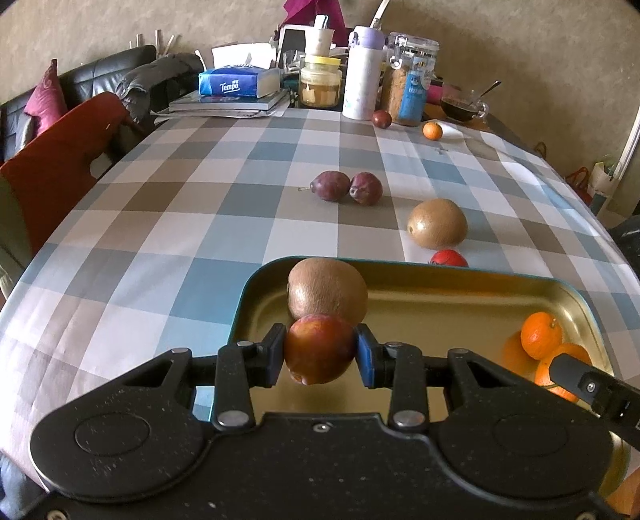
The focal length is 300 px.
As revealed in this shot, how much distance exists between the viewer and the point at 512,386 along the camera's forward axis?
0.209ft

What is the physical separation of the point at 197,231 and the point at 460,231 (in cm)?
25.5

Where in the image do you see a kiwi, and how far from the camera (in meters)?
(327,291), 0.185 meters

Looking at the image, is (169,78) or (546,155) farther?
(546,155)

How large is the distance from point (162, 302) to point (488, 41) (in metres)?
1.92

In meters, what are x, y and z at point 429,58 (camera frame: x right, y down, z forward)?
(0.203, -0.383, 0.444)

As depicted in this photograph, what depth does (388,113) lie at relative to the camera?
501mm

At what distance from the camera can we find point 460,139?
524 mm

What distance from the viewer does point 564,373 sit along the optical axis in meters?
0.12

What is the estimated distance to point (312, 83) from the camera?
0.54m

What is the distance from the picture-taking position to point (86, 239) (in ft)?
0.84

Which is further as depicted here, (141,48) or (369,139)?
(141,48)

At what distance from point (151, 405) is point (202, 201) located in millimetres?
290

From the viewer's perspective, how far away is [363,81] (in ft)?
1.60

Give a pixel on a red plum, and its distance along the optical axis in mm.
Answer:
(320,347), 124 mm

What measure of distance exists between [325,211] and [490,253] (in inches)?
7.39

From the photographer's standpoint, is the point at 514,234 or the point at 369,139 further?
the point at 369,139

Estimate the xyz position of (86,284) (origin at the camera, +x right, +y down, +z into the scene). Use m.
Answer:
(-0.222, 0.022, 0.216)

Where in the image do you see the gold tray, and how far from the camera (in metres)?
[460,292], 0.234 metres

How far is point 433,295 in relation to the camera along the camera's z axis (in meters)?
0.23
